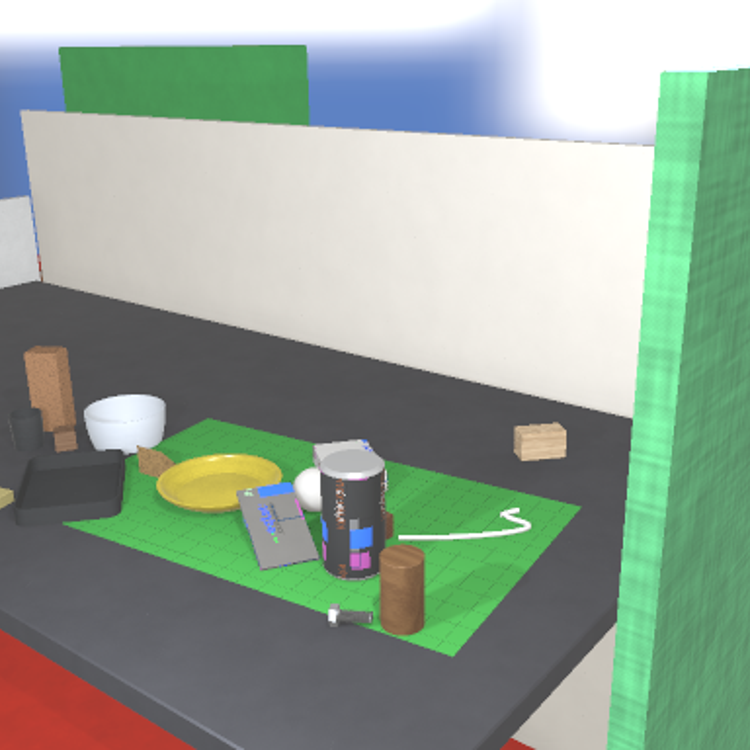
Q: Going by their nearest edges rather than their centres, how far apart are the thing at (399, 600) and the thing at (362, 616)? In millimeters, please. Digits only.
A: 7
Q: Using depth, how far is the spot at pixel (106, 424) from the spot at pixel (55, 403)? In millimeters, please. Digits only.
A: 128
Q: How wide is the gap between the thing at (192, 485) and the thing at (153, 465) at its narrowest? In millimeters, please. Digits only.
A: 15
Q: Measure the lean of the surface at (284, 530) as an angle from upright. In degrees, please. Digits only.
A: 71
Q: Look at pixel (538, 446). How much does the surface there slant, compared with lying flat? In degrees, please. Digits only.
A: 90
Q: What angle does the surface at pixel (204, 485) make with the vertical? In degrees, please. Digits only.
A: 88
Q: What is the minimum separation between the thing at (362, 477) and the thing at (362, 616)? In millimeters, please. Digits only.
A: 62
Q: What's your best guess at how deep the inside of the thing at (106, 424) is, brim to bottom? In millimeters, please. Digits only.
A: 40
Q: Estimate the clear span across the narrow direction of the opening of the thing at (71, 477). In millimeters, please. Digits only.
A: 115
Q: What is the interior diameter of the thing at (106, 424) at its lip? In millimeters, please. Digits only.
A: 106
